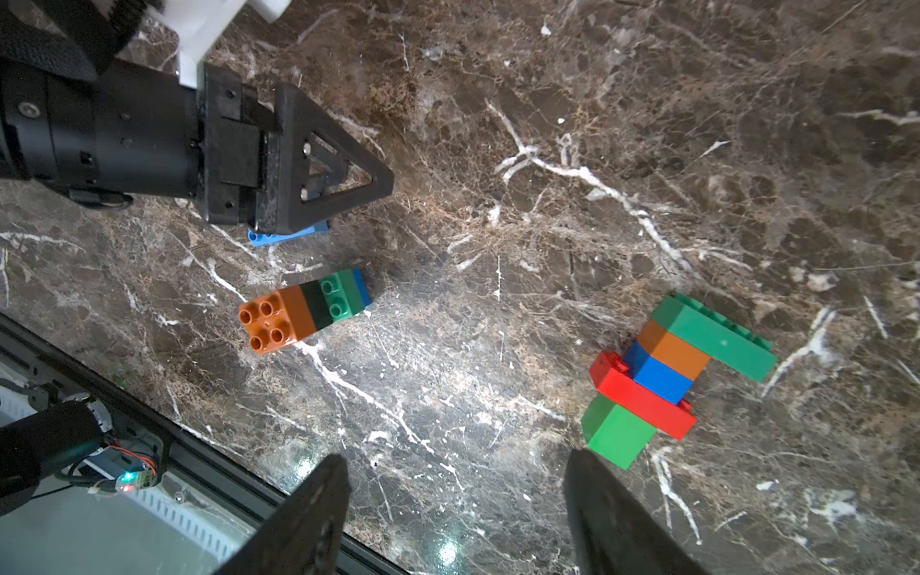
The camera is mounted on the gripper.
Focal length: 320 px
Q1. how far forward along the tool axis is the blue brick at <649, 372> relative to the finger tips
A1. 0.109 m.

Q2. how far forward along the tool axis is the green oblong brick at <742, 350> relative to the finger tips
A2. 0.105 m.

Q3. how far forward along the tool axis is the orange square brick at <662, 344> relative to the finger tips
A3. 0.114 m.

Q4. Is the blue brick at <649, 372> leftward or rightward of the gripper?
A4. Right.

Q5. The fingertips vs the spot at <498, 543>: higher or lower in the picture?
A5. Higher.

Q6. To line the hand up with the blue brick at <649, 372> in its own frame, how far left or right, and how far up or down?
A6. Right 0.128 m / down 0.059 m.

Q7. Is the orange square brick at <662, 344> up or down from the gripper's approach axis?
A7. Down.

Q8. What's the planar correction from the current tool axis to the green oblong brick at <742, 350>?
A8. Right 0.179 m / down 0.037 m.

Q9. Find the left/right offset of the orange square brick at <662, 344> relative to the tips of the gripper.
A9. Right 0.134 m.

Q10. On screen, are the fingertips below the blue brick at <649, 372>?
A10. Yes.

